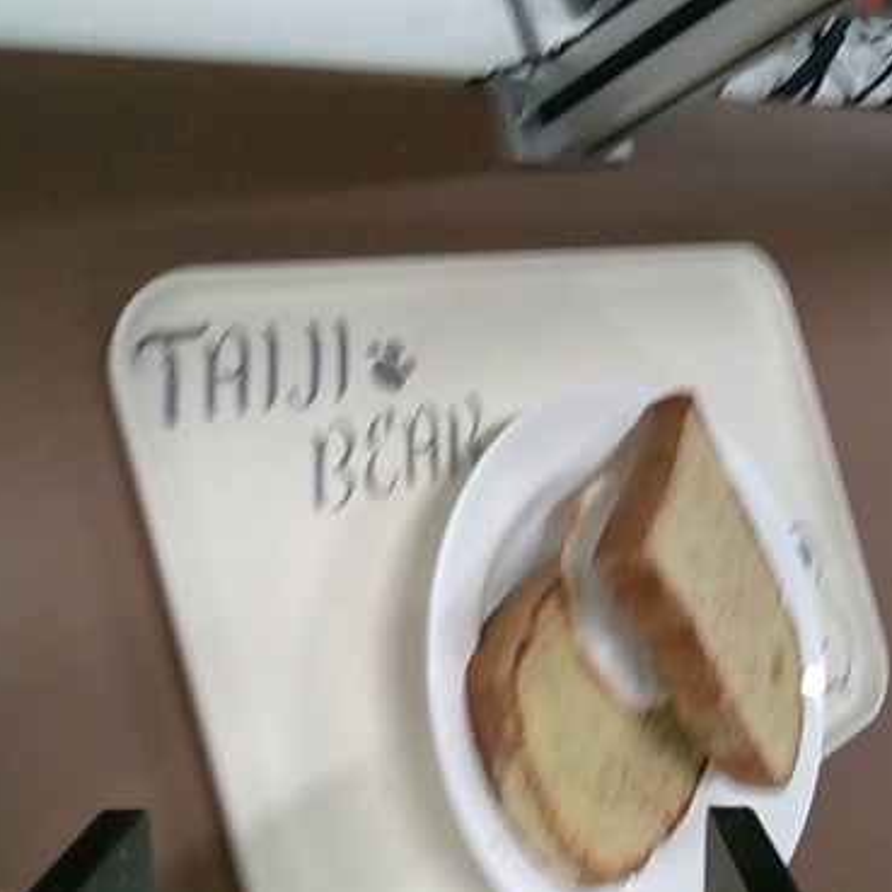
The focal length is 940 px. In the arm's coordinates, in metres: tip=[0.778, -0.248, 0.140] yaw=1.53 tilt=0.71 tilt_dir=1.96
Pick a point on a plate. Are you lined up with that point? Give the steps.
Plate: pixel (508, 837)
Going straight down, the gripper lands at: (158, 759)
Gap right in the picture ≈ 0.109 m
Gap up in the picture ≈ -0.032 m
Picture right, in the arm's axes = (cos(yaw), sin(yaw)) = (cos(1.53), sin(1.53)) = (0.041, 0.999)
Picture up, in the arm's axes = (-sin(yaw), cos(yaw)) = (-0.999, 0.041)
Move = gap right × picture right + gap up × picture up = 0.109 × (0.041, 0.999) + (-0.032) × (-0.999, 0.041) = (0.036, 0.108) m
Goal = tip + move = (0.778, -0.248) + (0.036, 0.108) = (0.814, -0.140) m
Distance to move = √(0.036² + 0.108²) = 0.114 m
Lined up (within 0.02 m)? 0.114 ≥ 0.02, so no
